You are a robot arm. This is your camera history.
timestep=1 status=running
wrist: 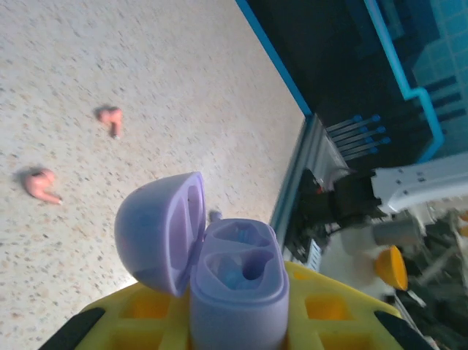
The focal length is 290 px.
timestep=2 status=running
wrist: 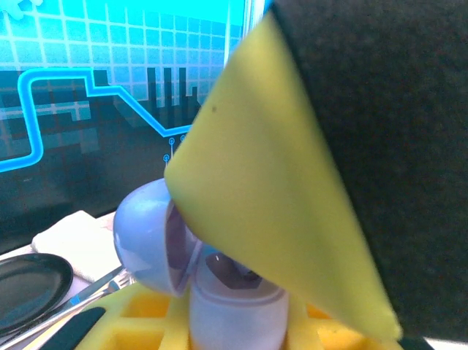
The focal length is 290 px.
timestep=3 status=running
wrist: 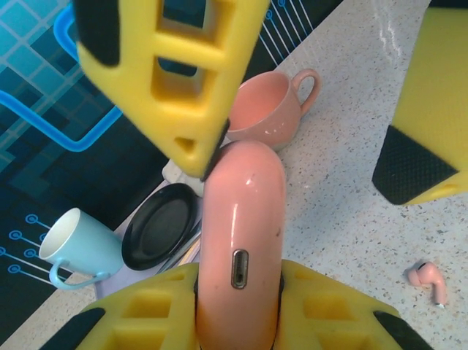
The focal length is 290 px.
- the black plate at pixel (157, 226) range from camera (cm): 45.1
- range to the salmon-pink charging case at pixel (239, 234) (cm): 6.0
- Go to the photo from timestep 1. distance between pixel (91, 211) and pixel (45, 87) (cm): 12.0
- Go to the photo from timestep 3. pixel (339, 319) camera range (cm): 6.4
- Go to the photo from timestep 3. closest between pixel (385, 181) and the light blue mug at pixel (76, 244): pixel (385, 181)
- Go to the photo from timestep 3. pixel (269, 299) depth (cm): 6.4
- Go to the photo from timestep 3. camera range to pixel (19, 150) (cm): 43.2
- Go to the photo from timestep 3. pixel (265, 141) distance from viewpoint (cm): 37.9
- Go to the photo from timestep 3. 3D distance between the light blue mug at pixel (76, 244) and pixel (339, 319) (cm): 41.8
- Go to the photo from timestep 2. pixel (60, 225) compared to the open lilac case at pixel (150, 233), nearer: open lilac case at pixel (150, 233)
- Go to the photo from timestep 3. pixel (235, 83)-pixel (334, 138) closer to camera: pixel (235, 83)
